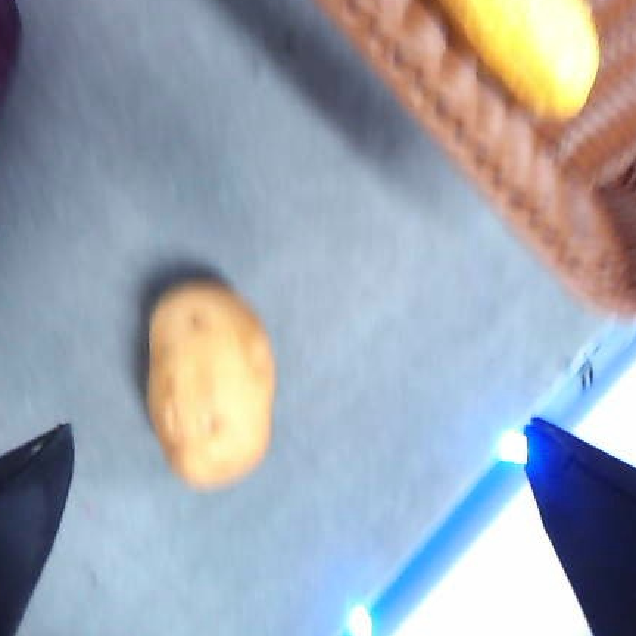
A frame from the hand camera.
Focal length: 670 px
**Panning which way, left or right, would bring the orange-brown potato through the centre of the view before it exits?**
left

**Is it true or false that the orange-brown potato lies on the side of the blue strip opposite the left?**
false

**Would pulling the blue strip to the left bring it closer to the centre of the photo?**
yes

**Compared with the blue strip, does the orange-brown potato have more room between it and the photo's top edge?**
no

